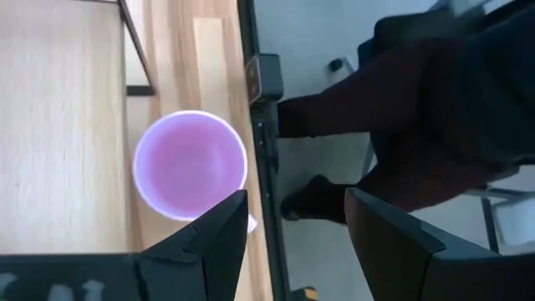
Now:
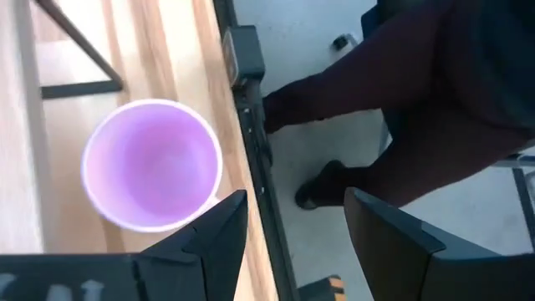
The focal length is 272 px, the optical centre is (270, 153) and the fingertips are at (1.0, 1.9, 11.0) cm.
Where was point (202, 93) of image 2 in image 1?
[224, 104]
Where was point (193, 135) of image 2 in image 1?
[222, 143]
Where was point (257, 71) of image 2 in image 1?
[276, 93]
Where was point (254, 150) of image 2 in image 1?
[264, 160]
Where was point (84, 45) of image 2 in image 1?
[141, 55]
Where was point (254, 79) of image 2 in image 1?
[273, 99]
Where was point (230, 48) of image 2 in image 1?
[255, 71]
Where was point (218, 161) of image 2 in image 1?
[244, 167]
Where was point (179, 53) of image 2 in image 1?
[206, 68]
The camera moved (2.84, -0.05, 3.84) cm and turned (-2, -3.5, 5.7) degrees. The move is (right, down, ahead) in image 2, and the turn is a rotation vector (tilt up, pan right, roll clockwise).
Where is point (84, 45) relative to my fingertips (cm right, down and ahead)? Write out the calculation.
Same point in image 1: (141, 55)
Lens distortion: small
Without the rotation = (141, 55) rotated by (2, 3.5, -5.7) degrees = (150, 59)
Shift in x = 150 − 84 = 66 px
Pixels from centre = 150 − 270 = -120 px
Depth = (focal length × move right − pixels from centre × move ahead) ÷ shift = (272 × 2.84 − (-120) × 3.84) ÷ 66 = (772.48 − (-460.8)) ÷ 66 = 1233.28 ÷ 66 = 18.7 cm
Right of the camera ≈ -13.0 cm
Down from the camera ≈ -7.5 cm
Offset = (right, down, depth) − fingertips = (-13.0, -7.5, 18.7) − (1.0, 1.9, 11.0) = (-14.0, -9.4, 7.7) cm
Would the fingertips close on that exact spot? no
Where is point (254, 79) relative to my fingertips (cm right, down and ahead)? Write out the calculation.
Same point in image 1: (273, 99)
Lens distortion: small
Without the rotation = (273, 99) rotated by (2, 3.5, -5.7) degrees = (284, 88)
Shift in x = 284 − 254 = 30 px
Pixels from centre = 284 − 270 = 14 px
Depth = (focal length × move right − pixels from centre × move ahead) ÷ shift = (272 × 2.84 − 14 × 3.84) ÷ 30 = (772.48 − 53.76) ÷ 30 = 718.72 ÷ 30 = 24.0 cm
Right of the camera = (x − centre x) × depth ÷ focal length = (254 − 270) × 24.0 ÷ 272 = -1.4 cm
Down from the camera = (y − centre y) × depth ÷ focal length = (79 − 153) × 24.0 ÷ 272 = -6.5 cm
Offset = (right, down, depth) − fingertips = (-1.4, -6.5, 24.0) − (1.0, 1.9, 11.0) = (-2.4, -8.4, 13.0) cm
Would the fingertips close on that exact spot? no
